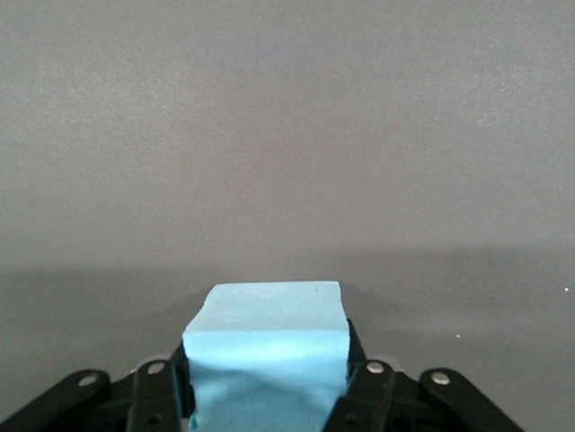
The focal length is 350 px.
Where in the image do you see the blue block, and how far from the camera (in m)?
[267, 355], 0.120 m

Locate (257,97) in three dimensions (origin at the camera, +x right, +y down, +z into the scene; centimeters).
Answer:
(-1.5, -5.6, 16.2)

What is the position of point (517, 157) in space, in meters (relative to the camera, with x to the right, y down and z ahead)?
(0.110, -0.029, 0.167)

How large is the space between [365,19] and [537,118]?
9.5 centimetres

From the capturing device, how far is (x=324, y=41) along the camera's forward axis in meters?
0.16

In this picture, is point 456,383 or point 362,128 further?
point 362,128

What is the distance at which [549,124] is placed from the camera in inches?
6.51

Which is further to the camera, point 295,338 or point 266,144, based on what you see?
point 266,144

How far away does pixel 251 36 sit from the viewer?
6.28 inches

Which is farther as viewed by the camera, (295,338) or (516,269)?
(516,269)

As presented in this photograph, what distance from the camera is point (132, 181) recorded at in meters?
0.16

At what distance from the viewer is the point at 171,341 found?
0.17 m

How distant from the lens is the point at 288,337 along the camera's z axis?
0.392ft

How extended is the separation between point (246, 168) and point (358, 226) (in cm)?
6.0

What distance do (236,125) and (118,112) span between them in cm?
5.6

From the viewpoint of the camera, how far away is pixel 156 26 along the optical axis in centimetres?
15.8

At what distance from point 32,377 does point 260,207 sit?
0.14 m

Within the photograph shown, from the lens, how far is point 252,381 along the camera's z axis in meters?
0.12
